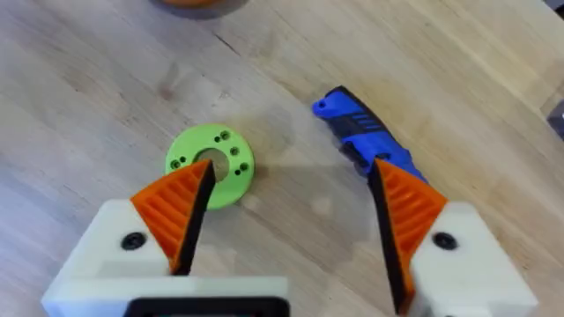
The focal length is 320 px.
Estimate the camera's range to the blue screwdriver near 368,140. Measure in inches.
13.4 in
Is it the surface at 16,220 or the surface at 377,32 that's closer to the camera?
the surface at 16,220
Depth estimate for the disc near 196,141, please. Measure in inches.
12.9 in
Is it the case that the surface at 471,52 is closer to the camera than the surface at 138,51? Answer yes or no.
no
Guess how far the surface at 77,139 is from the lens. Measure in inches.
12.9 in
